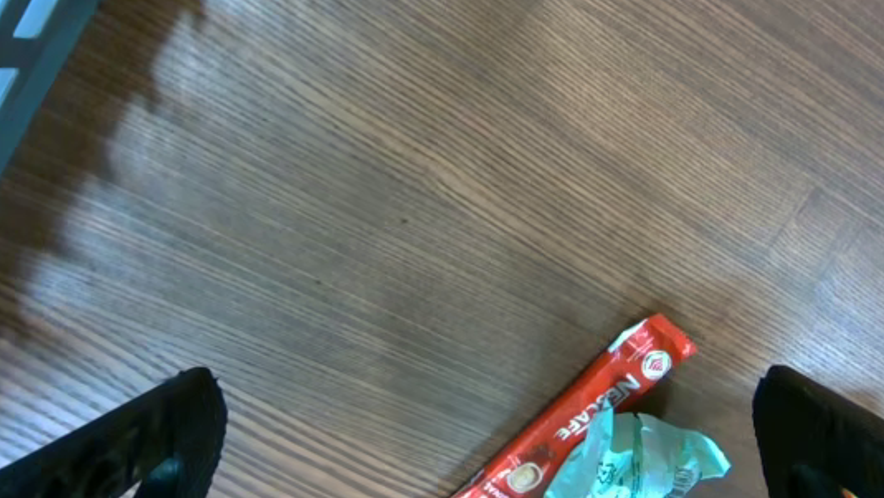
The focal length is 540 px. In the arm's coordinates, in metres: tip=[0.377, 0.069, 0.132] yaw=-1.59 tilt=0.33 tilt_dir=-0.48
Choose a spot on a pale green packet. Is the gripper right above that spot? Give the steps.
Pale green packet: at (640, 462)
Going straight down, the gripper lands at: (441, 230)
Gap right in the picture: about 0.077 m
Gap up in the picture: about -0.089 m
Picture right, in the arm's axes = (cos(yaw), sin(yaw)) = (cos(-1.59), sin(-1.59)) = (-0.019, -1.000)
Picture up, in the arm's axes = (-sin(yaw), cos(yaw)) = (1.000, -0.019)
Move = gap right * picture right + gap up * picture up = 0.077 * (-0.019, -1.000) + (-0.089) * (1.000, -0.019) = (-0.090, -0.075) m
New position = tip + move = (0.377, 0.069) + (-0.090, -0.075) = (0.287, -0.006) m
Length of the move = sqrt((-0.090)^2 + (-0.075)^2) = 0.117 m
Lined up (within 0.02 m)? 0.117 >= 0.02, so no
